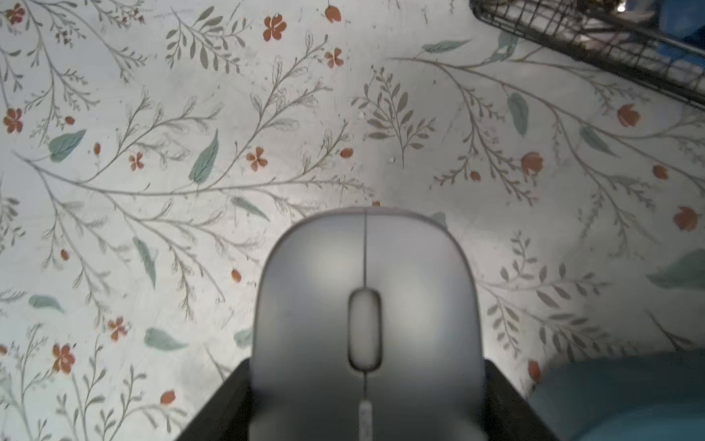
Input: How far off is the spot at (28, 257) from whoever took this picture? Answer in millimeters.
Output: That's 245 millimeters.
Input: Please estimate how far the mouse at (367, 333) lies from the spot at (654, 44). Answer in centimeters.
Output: roughly 19.9 centimeters
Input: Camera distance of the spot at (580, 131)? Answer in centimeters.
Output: Maybe 16.6 centimeters.
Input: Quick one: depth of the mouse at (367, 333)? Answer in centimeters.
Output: Depth: 7.2 centimeters.
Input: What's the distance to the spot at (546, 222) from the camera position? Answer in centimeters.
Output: It's roughly 17.0 centimeters from the lens.
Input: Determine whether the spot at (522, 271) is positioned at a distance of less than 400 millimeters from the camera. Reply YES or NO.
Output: YES
